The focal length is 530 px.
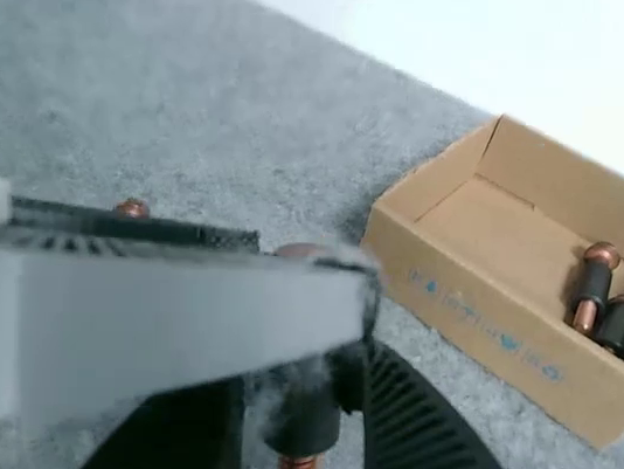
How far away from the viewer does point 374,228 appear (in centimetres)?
27.7

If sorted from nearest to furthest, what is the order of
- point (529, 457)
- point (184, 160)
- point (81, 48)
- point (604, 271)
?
point (529, 457) → point (604, 271) → point (184, 160) → point (81, 48)

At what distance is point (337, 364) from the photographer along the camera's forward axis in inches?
4.33

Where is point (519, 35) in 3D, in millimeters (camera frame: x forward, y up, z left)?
(430, 164, -171)

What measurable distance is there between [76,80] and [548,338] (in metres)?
0.38

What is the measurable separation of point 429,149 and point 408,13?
0.14m

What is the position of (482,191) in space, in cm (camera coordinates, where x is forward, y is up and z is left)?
(38.3, 3.2, -12.5)

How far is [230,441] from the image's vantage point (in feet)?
0.29

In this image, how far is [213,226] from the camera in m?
0.32

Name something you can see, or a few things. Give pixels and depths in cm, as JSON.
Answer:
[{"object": "cardboard box", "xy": [583, 390], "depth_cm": 23.2}]

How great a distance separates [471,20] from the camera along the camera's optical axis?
1.464ft

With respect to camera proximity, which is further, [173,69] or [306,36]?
[306,36]

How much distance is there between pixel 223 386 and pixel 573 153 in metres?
0.32

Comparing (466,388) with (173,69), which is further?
(173,69)

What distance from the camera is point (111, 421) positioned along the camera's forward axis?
0.22 meters

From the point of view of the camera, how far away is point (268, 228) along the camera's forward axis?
32.1 cm

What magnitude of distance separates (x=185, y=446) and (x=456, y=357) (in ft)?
0.69

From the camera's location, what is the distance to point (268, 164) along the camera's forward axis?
0.37 metres
